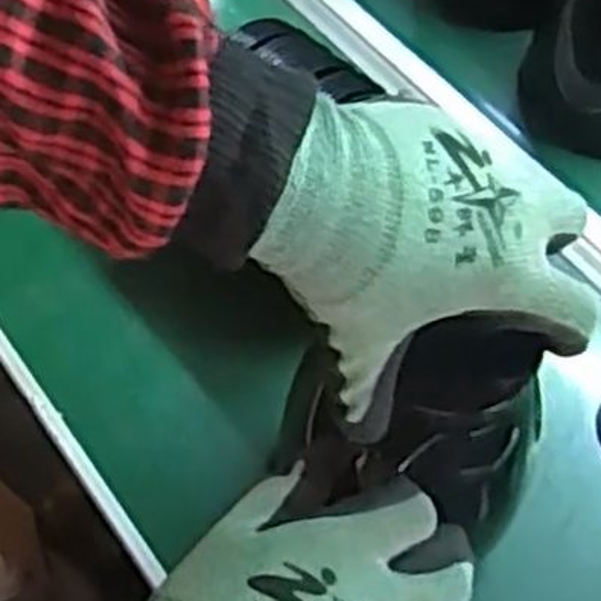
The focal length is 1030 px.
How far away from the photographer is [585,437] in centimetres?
65.4

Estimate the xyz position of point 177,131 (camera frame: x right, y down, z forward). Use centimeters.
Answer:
(-3.6, -5.0, 29.8)

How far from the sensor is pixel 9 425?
1474mm

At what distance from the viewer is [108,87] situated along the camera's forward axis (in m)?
0.295

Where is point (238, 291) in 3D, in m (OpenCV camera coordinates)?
(-0.043, -0.007, 0.706)

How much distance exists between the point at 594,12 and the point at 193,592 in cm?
50.3

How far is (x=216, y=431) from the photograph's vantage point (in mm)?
670

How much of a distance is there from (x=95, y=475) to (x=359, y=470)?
264 mm

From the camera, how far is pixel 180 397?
2.244 ft

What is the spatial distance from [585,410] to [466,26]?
12.66 inches

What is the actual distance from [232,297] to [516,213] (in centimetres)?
36.2

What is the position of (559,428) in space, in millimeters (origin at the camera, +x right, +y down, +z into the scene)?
(155, 74, 660)

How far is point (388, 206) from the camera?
0.338 meters

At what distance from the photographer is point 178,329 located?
70.3 cm

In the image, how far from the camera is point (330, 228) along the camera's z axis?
330mm

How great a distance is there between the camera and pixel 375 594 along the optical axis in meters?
0.407

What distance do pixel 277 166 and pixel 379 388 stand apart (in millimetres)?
126

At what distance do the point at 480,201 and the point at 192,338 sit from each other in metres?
0.373
